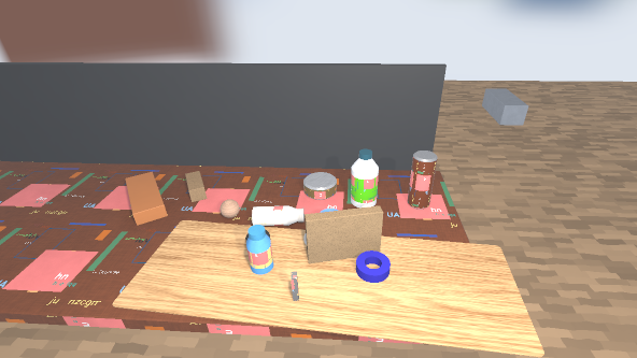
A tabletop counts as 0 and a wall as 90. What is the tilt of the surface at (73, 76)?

90 degrees

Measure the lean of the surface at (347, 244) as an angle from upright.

0 degrees

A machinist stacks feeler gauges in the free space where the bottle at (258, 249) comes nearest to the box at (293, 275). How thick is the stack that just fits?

0.073 metres

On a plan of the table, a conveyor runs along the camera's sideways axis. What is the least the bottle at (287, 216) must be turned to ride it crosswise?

89 degrees

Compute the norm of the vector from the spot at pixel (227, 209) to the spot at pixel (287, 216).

0.142 metres

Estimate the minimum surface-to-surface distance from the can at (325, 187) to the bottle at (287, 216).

0.078 metres

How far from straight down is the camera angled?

59 degrees

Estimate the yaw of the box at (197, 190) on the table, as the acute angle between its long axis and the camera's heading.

22 degrees

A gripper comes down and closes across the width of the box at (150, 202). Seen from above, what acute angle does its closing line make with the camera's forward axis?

60 degrees

